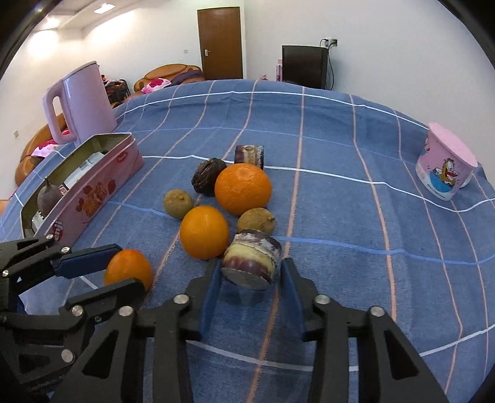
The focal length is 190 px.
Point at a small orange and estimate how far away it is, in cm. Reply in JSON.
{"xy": [203, 227], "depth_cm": 12.1}
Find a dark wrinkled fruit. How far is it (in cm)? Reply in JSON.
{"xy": [207, 172], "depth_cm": 16.1}
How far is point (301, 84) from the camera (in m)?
1.402
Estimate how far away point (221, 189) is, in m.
0.149
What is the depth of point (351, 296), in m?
0.109
